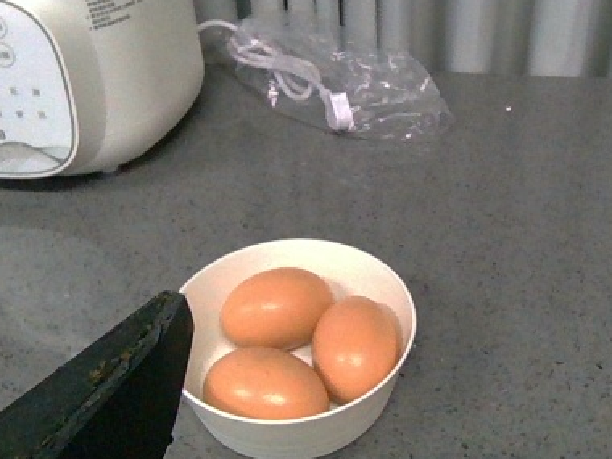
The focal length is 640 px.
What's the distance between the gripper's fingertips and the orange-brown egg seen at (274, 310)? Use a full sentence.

The orange-brown egg seen at (274, 310) lies roughly 0.234 metres from the fingertips.

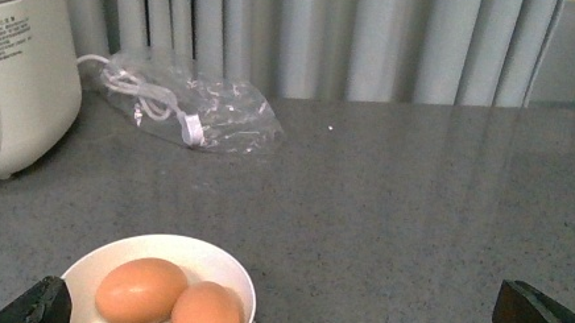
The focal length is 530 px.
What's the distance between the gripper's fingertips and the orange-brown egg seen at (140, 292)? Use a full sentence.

The orange-brown egg seen at (140, 292) lies roughly 0.234 metres from the fingertips.

